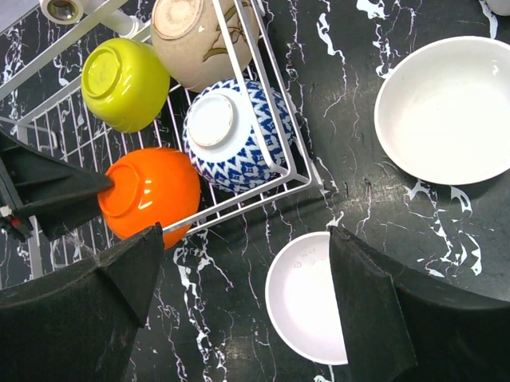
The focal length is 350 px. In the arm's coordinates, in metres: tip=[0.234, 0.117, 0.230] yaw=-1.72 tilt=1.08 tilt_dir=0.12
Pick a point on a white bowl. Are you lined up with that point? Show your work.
White bowl: pixel (461, 107)
Going straight down, the gripper lands at: (352, 239)
Error right in the picture ≈ 0.104 m
Error up in the picture ≈ 0.113 m
Picture right, in the arm's axes = (cos(yaw), sin(yaw)) = (cos(-1.72), sin(-1.72)) = (-0.149, -0.989)
Picture up, in the arm's axes = (-sin(yaw), cos(yaw)) = (0.989, -0.149)
Move = error right * picture right + error up * picture up = 0.104 * (-0.149, -0.989) + 0.113 * (0.989, -0.149) = (0.096, -0.120) m
New position = tip + move = (0.234, 0.117) + (0.096, -0.120) = (0.330, -0.003) m
Distance to move = sqrt(0.096^2 + (-0.120)^2) = 0.154 m
Lined up (within 0.02 m)? 0.154 >= 0.02, so no
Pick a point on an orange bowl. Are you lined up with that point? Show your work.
Orange bowl: pixel (152, 196)
Going straight down, the gripper lands at: (352, 239)
Error right in the picture ≈ -0.170 m
Error up in the picture ≈ 0.043 m
Picture right, in the arm's axes = (cos(yaw), sin(yaw)) = (cos(-1.72), sin(-1.72)) = (-0.149, -0.989)
Picture up, in the arm's axes = (-sin(yaw), cos(yaw)) = (0.989, -0.149)
Move = error right * picture right + error up * picture up = -0.170 * (-0.149, -0.989) + 0.043 * (0.989, -0.149) = (0.068, 0.162) m
New position = tip + move = (0.234, 0.117) + (0.068, 0.162) = (0.302, 0.279) m
Distance to move = sqrt(0.068^2 + 0.162^2) = 0.176 m
Lined up (within 0.02 m)? 0.176 >= 0.02, so no
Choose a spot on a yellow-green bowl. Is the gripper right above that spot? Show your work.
Yellow-green bowl: pixel (125, 76)
Going straight down, the gripper lands at: (352, 239)
Error right in the picture ≈ -0.212 m
Error up in the picture ≈ 0.177 m
Picture right, in the arm's axes = (cos(yaw), sin(yaw)) = (cos(-1.72), sin(-1.72)) = (-0.149, -0.989)
Picture up, in the arm's axes = (-sin(yaw), cos(yaw)) = (0.989, -0.149)
Move = error right * picture right + error up * picture up = -0.212 * (-0.149, -0.989) + 0.177 * (0.989, -0.149) = (0.207, 0.183) m
New position = tip + move = (0.234, 0.117) + (0.207, 0.183) = (0.441, 0.300) m
Distance to move = sqrt(0.207^2 + 0.183^2) = 0.276 m
Lined up (within 0.02 m)? 0.276 >= 0.02, so no
